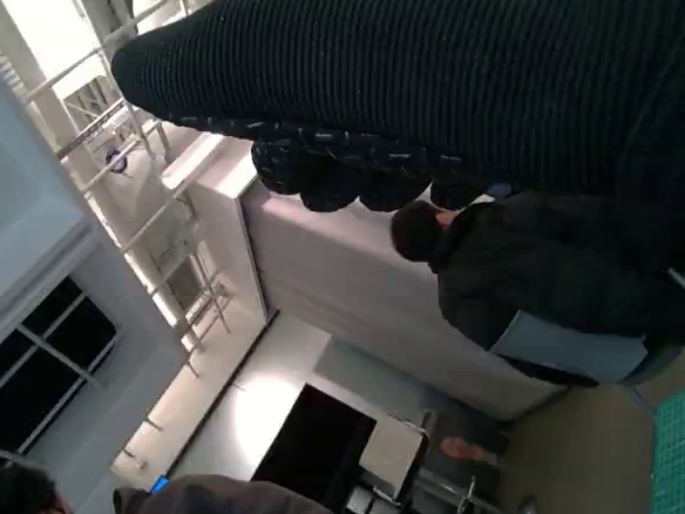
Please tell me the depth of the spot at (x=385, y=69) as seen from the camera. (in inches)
2.5 inches
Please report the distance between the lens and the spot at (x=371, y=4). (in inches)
2.5 inches
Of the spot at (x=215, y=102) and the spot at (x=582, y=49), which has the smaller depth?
the spot at (x=582, y=49)
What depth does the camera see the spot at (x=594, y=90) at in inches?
2.1 inches
